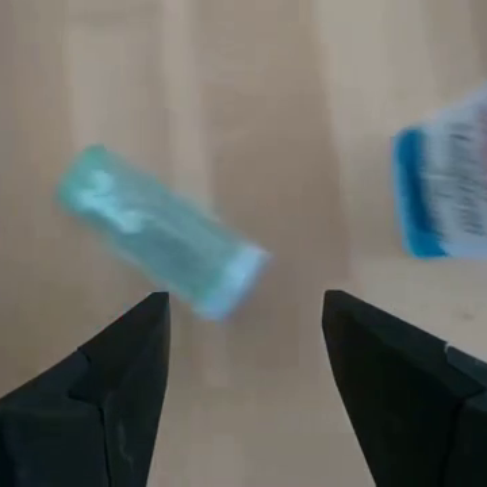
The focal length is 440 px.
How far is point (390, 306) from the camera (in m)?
0.160
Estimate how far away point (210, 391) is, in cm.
14.8
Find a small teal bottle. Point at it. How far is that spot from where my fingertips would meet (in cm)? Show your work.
Where the fingertips would meet: pixel (255, 315), depth ≈ 10.9 cm
Small teal bottle: pixel (160, 230), depth ≈ 14.4 cm
Ahead = object depth − fingertip depth = 14.4 − 10.9 = 3.5 cm
Right of the fingertips ≈ -2.7 cm
Down from the fingertips ≈ -2.2 cm
Straight-line distance = √(ahead² + right² + down²) = √(3.5² + (-2.7)² + (-2.2)²) = 4.9 cm
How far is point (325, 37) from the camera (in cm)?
16.6
